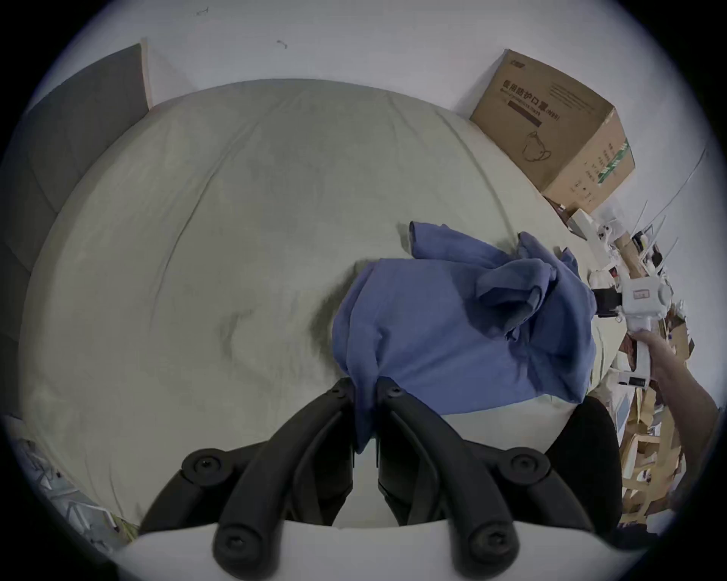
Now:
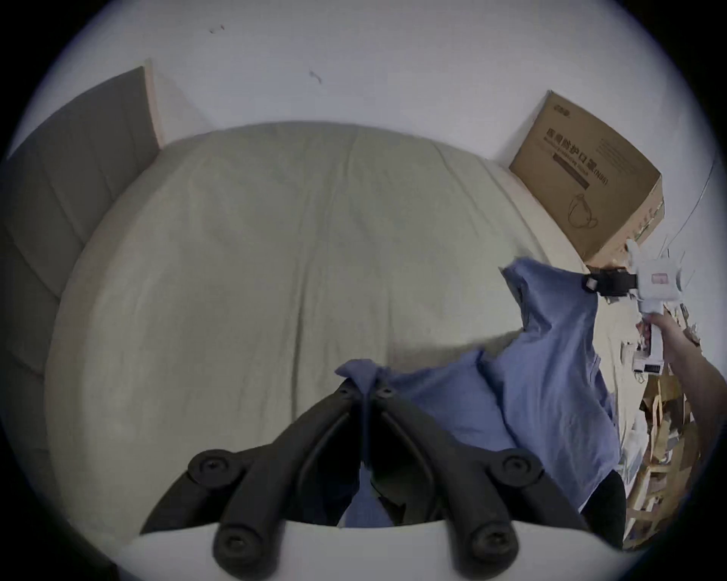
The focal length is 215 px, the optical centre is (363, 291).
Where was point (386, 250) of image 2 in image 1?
[305, 133]
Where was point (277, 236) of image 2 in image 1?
[228, 131]
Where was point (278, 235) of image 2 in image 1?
[229, 131]
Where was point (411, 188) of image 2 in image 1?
[345, 109]
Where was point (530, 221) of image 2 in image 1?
[474, 145]
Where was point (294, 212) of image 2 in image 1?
[244, 120]
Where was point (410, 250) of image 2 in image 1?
[325, 133]
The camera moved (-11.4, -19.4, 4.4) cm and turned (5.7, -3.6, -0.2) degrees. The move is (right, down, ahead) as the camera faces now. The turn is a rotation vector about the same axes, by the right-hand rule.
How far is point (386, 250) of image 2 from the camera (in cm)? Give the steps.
Same point in image 1: (305, 133)
Lens distortion: too large to triangulate
Depth by eye ≈ 29.5 cm
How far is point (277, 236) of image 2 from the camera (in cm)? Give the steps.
Same point in image 1: (228, 131)
Lens distortion: too large to triangulate
Depth by eye ≈ 27.3 cm
